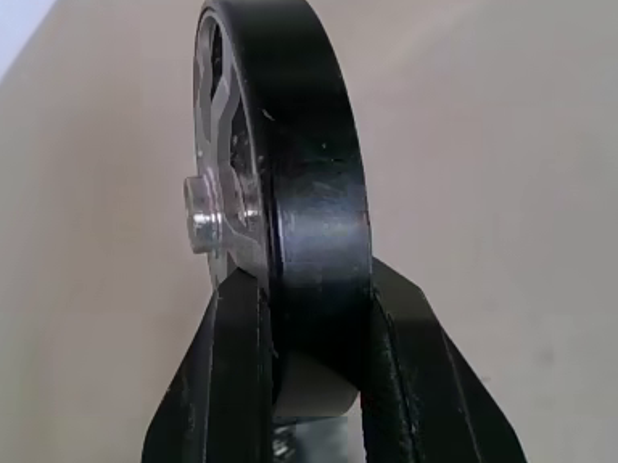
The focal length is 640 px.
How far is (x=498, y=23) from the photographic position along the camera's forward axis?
0.20 meters

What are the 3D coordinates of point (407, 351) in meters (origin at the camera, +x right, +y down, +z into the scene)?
(0.011, 0.014, 0.075)

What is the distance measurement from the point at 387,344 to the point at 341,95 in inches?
1.27

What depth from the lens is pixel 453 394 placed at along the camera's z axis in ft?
0.24

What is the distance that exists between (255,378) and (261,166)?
0.083 ft

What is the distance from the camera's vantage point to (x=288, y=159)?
0.258 feet

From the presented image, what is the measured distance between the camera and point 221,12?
9.4 centimetres

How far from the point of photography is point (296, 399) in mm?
87

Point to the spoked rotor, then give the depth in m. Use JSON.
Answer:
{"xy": [285, 169], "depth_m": 0.078}

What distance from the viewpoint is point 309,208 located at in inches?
3.14

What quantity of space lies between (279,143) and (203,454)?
1.45 inches

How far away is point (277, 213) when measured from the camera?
0.257ft

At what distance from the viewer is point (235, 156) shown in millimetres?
108

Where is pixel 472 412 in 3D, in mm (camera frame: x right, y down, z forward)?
(17, 20, 73)
